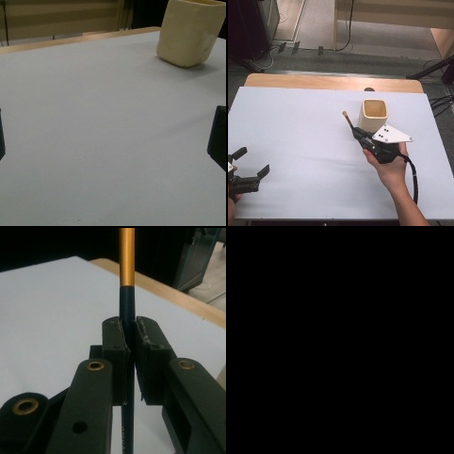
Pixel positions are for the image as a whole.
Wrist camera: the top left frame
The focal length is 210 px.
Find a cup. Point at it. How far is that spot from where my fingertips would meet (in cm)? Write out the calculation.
Where the fingertips would meet: at (102, 113), depth ≈ 11.2 cm
Cup: at (191, 31), depth ≈ 36.0 cm
Forward = object depth - fingertip depth = 36.0 - 11.2 = 24.8 cm
Right of the fingertips ≈ 17.6 cm
Down from the fingertips ≈ -13.8 cm
Straight-line distance = √(forward² + right² + down²) = √(24.8² + 17.6² + (-13.8)²) = 33.4 cm
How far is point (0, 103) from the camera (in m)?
0.27
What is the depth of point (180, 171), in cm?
20.2
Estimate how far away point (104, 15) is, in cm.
170.9
